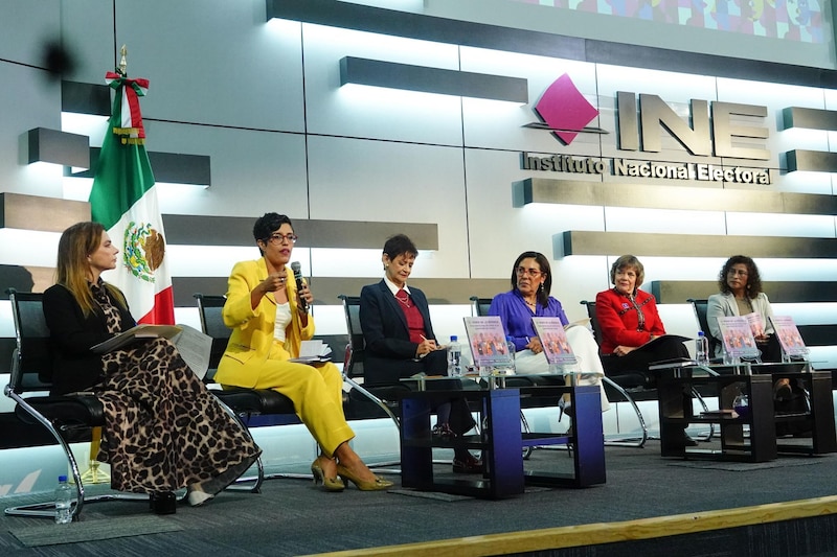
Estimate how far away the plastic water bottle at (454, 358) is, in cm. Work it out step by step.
Edges: (454, 335), (454, 377)
Real size ≈ 17.1 cm
Size in the image = 377 − 335 = 42 px
Focal length ≈ 970 px
Distance from the camera = focal length × real size ÷ size in the image = 970 × 17.1 ÷ 42 = 394.9 cm
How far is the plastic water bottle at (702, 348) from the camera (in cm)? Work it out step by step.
Edges: (701, 331), (702, 365)
Real size ≈ 17.4 cm
Size in the image = √((702 − 701)² + (365 − 331)²) = 34 px
Distance from the camera = focal length × real size ÷ size in the image = 970 × 17.4 ÷ 34 = 496.4 cm
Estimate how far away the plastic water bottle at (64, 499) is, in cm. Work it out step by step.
Edges: (63, 475), (63, 524)
Real size ≈ 17.1 cm
Size in the image = 524 − 475 = 49 px
Distance from the camera = focal length × real size ÷ size in the image = 970 × 17.1 ÷ 49 = 338.5 cm
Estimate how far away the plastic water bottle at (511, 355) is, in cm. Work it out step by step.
Edges: (508, 337), (509, 374)
Real size ≈ 15.4 cm
Size in the image = √((509 − 508)² + (374 − 337)²) = 37 px
Distance from the camera = focal length × real size ÷ size in the image = 970 × 15.4 ÷ 37 = 403.7 cm
